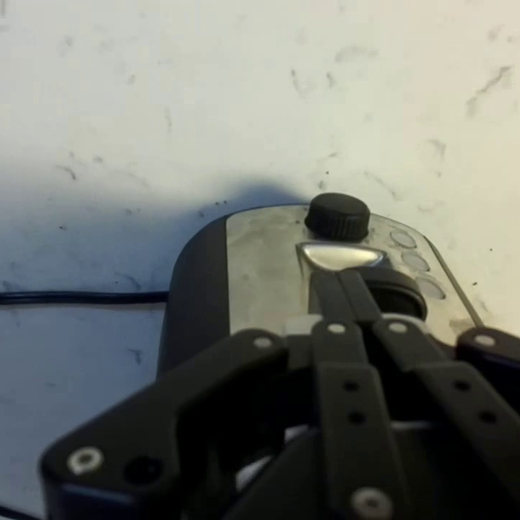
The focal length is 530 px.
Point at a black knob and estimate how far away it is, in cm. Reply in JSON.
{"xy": [336, 218], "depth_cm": 22.7}
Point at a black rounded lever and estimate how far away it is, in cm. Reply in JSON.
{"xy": [399, 288], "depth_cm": 20.0}
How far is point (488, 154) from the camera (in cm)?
26.8
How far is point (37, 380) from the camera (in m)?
0.34
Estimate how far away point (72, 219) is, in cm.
28.1
